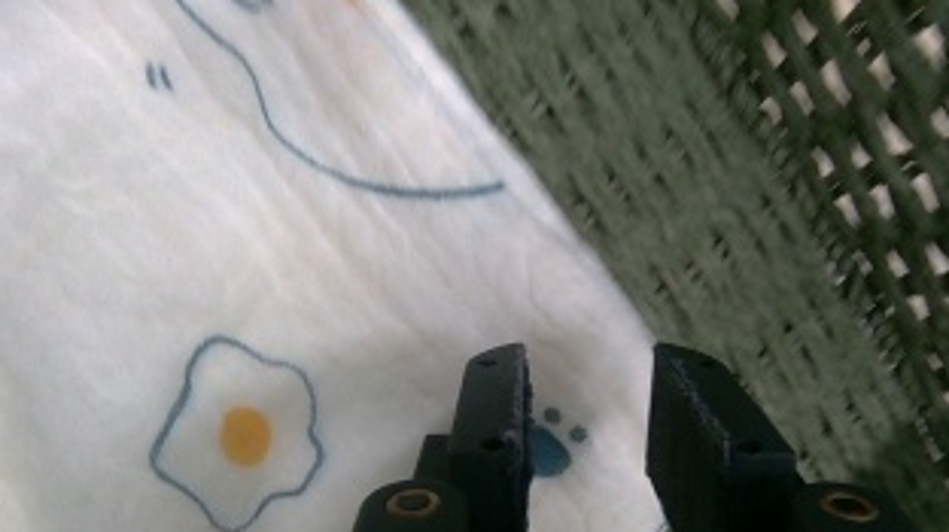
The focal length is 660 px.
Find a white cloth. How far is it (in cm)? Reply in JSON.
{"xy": [83, 299], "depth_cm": 10.1}
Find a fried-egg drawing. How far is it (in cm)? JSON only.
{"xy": [244, 436], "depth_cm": 11.3}
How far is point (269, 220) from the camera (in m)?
0.112
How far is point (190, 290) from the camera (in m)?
0.108
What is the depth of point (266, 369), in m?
0.113
